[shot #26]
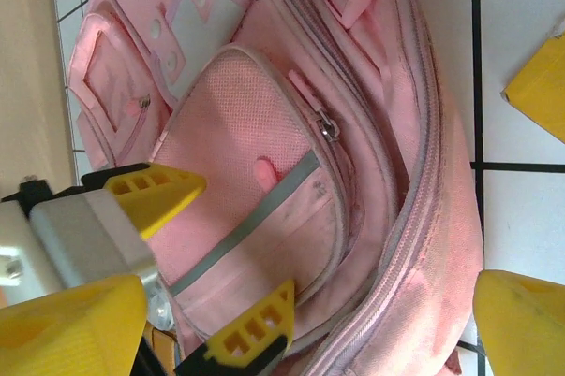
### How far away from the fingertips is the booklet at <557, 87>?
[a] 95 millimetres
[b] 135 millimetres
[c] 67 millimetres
b

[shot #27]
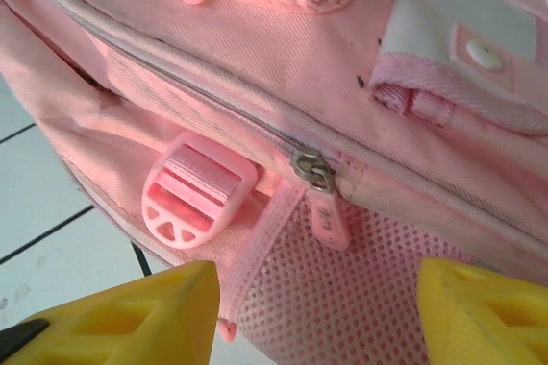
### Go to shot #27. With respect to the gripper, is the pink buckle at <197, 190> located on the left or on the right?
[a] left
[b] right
a

